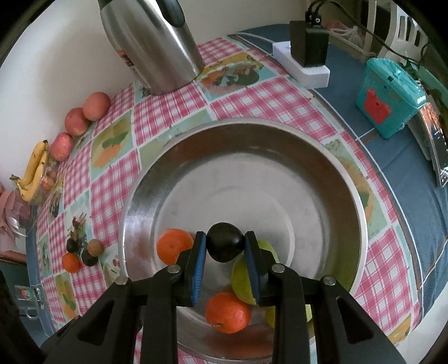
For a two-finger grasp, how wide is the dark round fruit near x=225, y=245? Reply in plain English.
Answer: Around 2.7 cm, I'd say.
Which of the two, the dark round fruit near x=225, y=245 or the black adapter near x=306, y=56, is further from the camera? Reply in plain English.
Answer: The farther one is the black adapter.
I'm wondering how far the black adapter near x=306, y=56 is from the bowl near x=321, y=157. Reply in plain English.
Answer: Around 14.6 cm.
